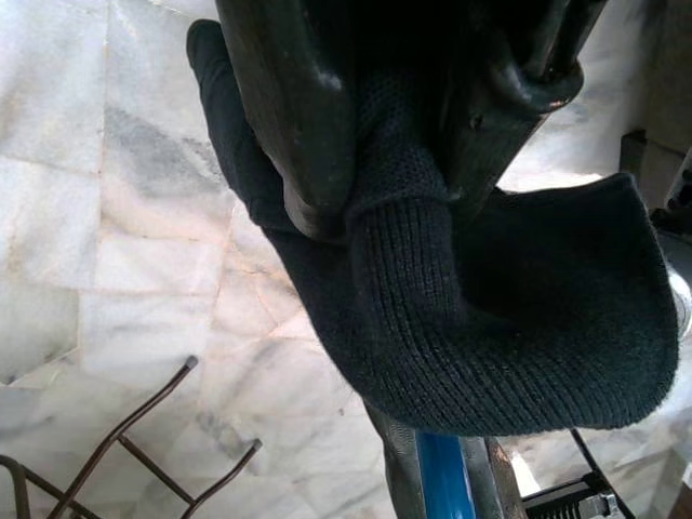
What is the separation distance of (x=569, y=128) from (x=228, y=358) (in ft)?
3.19

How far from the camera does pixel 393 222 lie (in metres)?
0.06

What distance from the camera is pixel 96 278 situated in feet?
2.91

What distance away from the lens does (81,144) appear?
2.436ft

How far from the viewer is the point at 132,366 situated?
103.1 centimetres

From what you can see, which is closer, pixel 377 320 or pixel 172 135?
pixel 377 320

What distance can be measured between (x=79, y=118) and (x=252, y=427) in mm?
927

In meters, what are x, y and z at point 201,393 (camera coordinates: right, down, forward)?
(-0.385, 0.334, 1.139)

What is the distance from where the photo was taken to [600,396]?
0.204 ft

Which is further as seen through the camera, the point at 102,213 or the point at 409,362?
the point at 102,213

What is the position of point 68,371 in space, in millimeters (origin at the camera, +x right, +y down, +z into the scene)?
(-646, 242, 992)

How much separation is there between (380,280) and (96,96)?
82.0cm

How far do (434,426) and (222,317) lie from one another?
1007 millimetres

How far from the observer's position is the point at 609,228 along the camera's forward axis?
96mm

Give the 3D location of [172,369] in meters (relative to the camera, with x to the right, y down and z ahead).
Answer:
(-0.433, 0.254, 1.067)

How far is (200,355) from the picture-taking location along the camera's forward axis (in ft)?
3.50

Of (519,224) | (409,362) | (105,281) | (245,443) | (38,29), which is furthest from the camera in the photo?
(245,443)

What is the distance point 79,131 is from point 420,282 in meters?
0.85

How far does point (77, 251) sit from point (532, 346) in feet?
3.17

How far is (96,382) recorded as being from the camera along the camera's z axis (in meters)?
1.03

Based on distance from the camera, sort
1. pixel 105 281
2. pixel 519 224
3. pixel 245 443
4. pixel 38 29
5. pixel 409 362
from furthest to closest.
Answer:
pixel 245 443 → pixel 105 281 → pixel 38 29 → pixel 519 224 → pixel 409 362

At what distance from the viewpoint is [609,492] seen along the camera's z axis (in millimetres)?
131

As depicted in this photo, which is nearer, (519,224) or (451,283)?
(451,283)
